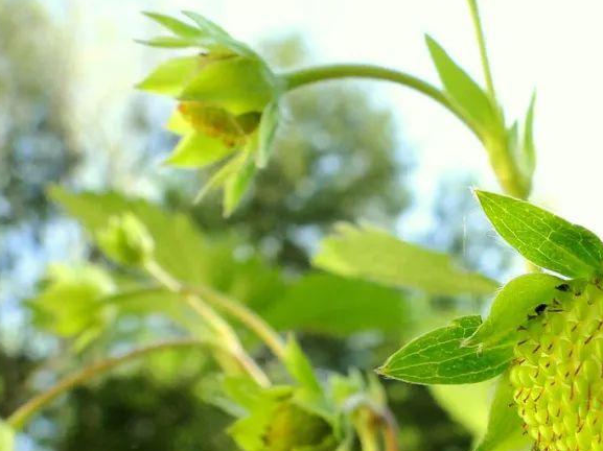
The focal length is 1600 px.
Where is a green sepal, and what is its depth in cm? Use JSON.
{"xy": [447, 357], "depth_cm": 14.6}
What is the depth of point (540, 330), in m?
0.145
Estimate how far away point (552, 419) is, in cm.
14.2
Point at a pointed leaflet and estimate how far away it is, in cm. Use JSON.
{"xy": [395, 262], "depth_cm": 18.9}
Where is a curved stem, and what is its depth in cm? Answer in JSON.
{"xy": [94, 375], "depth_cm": 20.1}
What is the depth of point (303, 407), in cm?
16.7
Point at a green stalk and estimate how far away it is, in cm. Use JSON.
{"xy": [372, 74], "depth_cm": 17.1}
